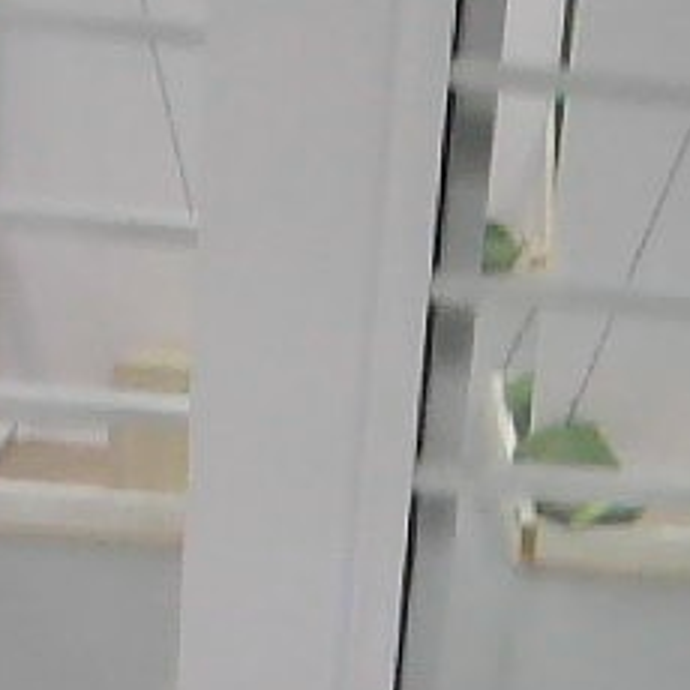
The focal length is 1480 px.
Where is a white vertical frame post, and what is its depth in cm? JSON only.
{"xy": [298, 241], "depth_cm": 48.6}
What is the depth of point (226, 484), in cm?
50.8
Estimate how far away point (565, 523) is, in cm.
52.5
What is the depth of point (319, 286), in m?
0.49
